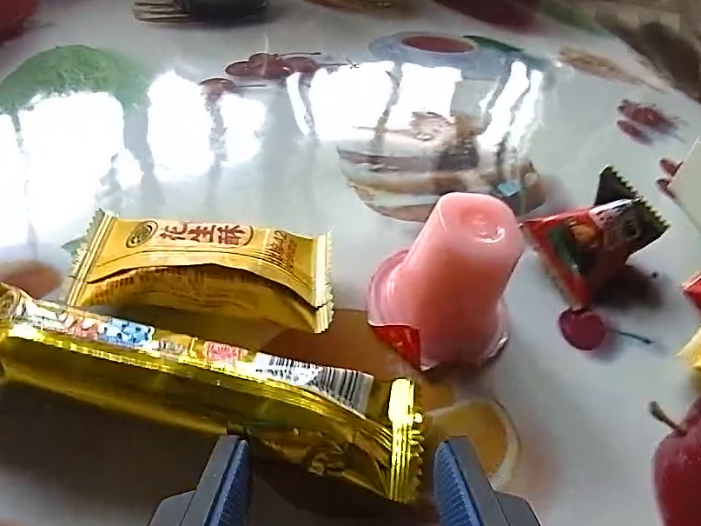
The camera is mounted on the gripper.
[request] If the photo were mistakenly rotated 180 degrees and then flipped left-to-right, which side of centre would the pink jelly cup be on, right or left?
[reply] right
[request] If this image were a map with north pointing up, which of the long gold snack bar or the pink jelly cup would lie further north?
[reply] the pink jelly cup
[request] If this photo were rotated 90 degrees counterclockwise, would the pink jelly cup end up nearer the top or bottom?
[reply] top
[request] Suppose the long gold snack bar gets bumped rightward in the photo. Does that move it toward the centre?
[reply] yes
